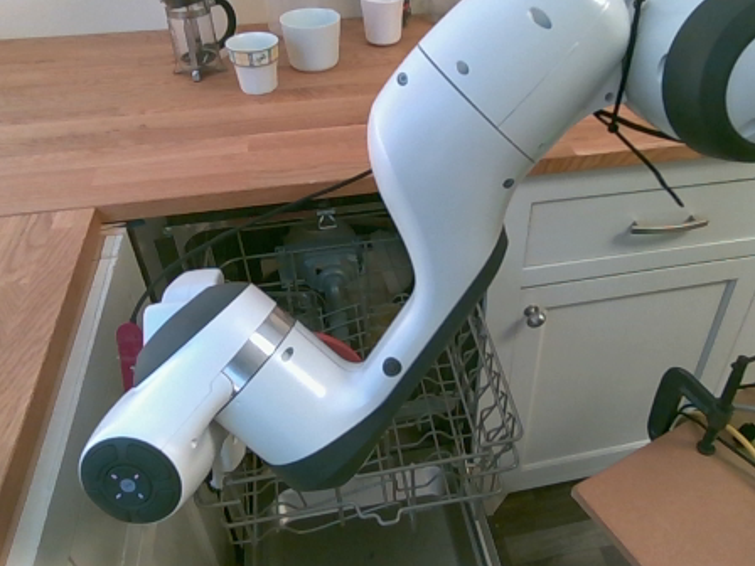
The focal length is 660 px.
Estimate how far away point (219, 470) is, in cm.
62.3
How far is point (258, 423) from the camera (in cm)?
46.7
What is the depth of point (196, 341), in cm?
45.6
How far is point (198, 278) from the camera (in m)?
0.622
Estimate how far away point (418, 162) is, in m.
0.379
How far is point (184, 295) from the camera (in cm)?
59.8
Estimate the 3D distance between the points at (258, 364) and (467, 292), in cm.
15.8
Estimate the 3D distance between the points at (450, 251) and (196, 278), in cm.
31.5
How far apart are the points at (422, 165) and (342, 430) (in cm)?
20.9
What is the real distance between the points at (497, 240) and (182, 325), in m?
0.228
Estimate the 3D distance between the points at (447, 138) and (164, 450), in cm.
27.2
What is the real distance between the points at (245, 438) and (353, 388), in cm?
8.6
